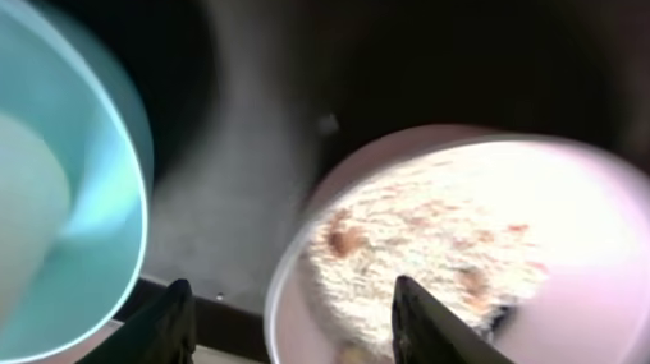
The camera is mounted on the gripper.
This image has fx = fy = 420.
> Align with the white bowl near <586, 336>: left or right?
right
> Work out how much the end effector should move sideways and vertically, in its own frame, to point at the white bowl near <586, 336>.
right: 10.4 cm / down: 4.3 cm
